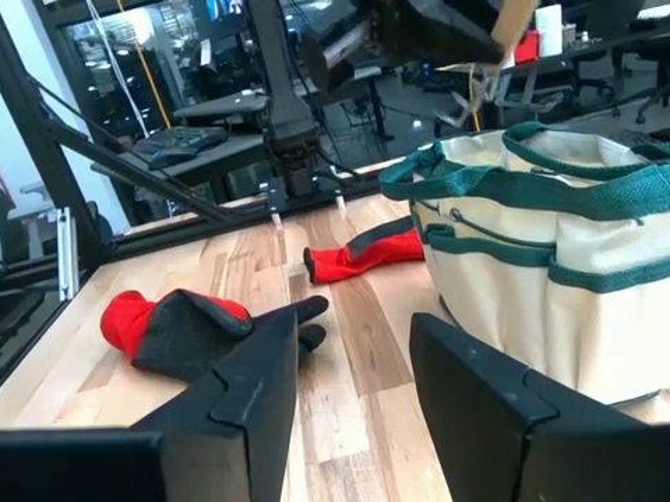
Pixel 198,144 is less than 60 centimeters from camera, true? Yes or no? No
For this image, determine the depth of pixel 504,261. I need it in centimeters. 25.0
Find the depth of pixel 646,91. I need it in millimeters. 3297
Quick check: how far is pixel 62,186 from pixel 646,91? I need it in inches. 152.6
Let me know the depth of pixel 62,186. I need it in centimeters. 65.1
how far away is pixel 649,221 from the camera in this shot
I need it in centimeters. 20.2
